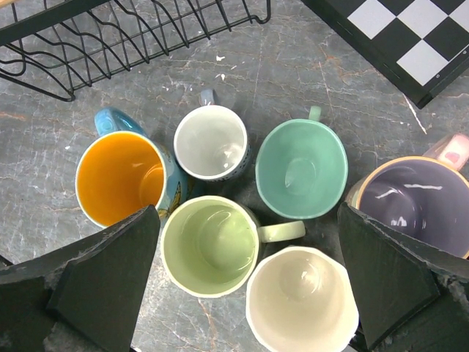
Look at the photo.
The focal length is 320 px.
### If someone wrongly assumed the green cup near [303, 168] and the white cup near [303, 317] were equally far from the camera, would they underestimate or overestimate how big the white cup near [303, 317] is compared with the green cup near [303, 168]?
Overestimate

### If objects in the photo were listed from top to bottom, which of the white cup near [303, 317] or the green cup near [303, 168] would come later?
The white cup

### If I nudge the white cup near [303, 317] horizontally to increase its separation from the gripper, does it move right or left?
Right

